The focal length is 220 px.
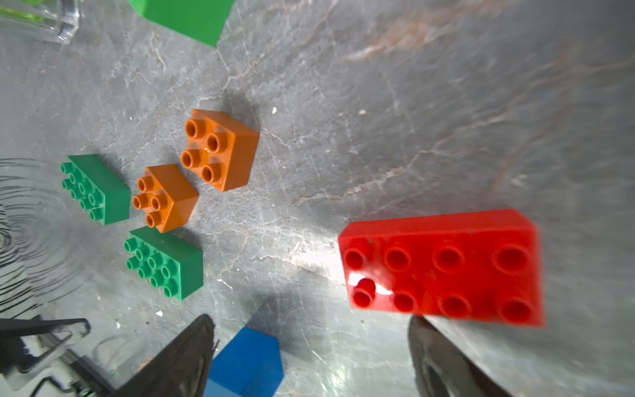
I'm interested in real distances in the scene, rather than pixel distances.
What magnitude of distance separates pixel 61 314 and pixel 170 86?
19.72 inches

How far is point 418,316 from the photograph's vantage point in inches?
3.49

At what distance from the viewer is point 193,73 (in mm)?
137

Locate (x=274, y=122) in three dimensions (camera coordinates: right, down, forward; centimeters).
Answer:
(-2.0, -3.8, 11.9)

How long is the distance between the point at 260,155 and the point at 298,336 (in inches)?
4.35

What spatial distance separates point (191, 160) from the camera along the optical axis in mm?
118

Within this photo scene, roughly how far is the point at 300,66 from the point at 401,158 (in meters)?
0.062

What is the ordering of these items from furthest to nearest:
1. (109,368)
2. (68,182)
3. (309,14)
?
(109,368) > (68,182) > (309,14)

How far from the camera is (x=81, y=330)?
0.758 feet

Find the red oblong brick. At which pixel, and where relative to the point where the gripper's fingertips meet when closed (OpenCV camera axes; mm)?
(443,271), offset (46, -26, -17)

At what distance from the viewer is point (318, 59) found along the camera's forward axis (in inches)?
4.00

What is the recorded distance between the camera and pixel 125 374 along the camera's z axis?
1.016ft

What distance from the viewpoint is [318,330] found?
137mm

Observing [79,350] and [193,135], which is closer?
[193,135]

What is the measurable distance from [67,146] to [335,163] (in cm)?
30.6

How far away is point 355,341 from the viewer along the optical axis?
12.6 centimetres

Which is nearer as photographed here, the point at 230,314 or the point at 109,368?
the point at 230,314

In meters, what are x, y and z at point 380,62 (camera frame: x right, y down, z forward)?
(0.028, -0.052, 0.091)
